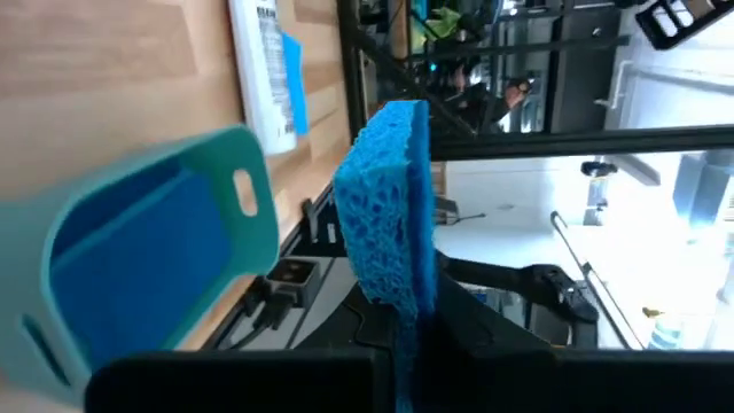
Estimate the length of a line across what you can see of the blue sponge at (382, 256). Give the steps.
Actual size ≈ 1.6 cm
Edge pixels: (350, 258), (432, 253)
Size in the image = sqrt((432 - 350)^2 + (258 - 253)^2) = 82 px
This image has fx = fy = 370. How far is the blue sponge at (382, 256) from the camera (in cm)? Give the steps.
Distance = focal length * actual size / size in the image = 370 * 1.6 / 82 = 7.2 cm
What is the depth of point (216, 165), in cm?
24.6
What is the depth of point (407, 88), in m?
0.69
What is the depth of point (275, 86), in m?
0.33
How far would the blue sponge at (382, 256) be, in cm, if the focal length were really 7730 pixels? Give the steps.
Distance = focal length * actual size / size in the image = 7730 * 1.6 / 82 = 150.8 cm
